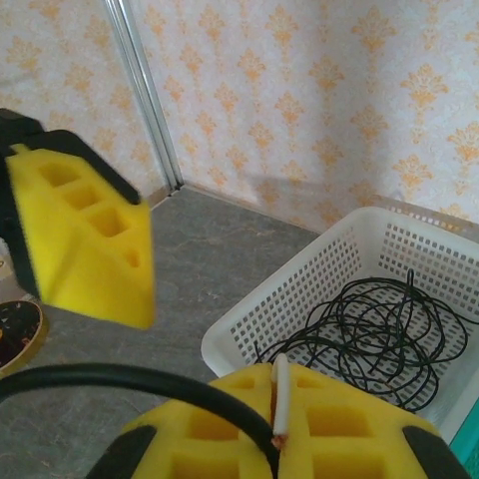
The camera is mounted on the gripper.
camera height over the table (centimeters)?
47.5 centimeters
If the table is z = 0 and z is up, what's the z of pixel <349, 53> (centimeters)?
31.4 centimeters
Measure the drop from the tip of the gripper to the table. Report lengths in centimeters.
38.9 centimeters
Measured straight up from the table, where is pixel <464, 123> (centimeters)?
24.3 centimeters
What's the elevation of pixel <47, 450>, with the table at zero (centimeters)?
0.0 centimeters
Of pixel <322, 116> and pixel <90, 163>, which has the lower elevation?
pixel <322, 116>
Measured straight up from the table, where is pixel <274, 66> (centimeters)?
28.6 centimeters
